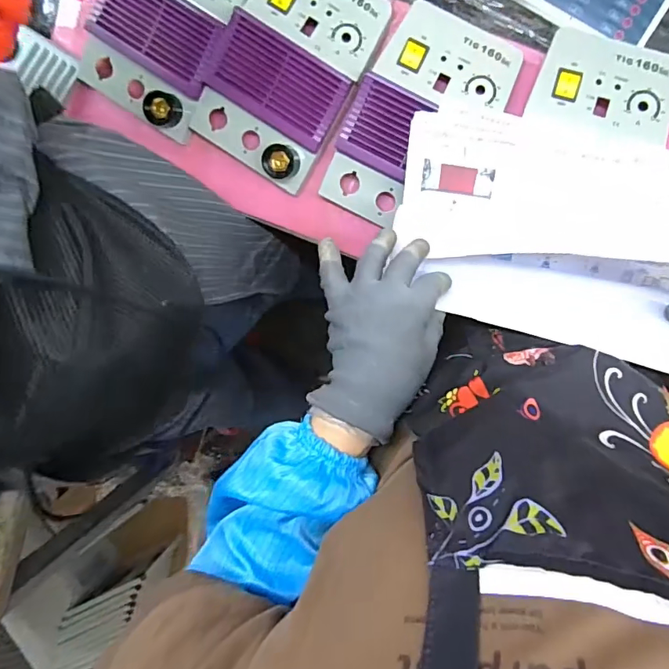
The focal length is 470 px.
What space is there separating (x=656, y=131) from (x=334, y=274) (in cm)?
36.1

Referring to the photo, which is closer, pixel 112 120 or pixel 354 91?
pixel 354 91

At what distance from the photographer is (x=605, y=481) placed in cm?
23.0

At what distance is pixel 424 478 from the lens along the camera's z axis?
0.801 ft

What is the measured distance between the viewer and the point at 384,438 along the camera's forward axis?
36.1 cm

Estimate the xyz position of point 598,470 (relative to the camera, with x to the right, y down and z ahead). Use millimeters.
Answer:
(140, 70, 237)

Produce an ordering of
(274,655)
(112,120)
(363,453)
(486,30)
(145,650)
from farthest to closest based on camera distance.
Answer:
(112,120), (486,30), (363,453), (145,650), (274,655)

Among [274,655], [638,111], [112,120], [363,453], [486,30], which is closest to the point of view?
[274,655]

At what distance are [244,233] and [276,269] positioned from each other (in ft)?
0.328

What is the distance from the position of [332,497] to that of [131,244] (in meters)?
0.272

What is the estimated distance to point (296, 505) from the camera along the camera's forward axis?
0.335 meters

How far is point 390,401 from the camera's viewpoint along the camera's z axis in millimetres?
357

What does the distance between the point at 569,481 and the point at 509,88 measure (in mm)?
415

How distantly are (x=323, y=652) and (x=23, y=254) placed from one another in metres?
0.317

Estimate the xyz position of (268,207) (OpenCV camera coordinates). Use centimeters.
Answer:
(-7.6, -16.4, 59.7)

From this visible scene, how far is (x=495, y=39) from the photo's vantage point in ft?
1.503

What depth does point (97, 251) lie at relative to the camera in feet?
1.346

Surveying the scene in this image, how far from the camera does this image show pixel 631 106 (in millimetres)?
418

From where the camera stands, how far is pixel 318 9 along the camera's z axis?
0.494 meters

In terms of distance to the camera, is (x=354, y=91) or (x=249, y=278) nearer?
(x=354, y=91)

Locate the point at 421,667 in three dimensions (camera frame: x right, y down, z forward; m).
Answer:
(0.034, 0.116, 0.181)

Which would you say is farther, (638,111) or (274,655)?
(638,111)

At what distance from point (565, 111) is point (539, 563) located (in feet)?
1.418
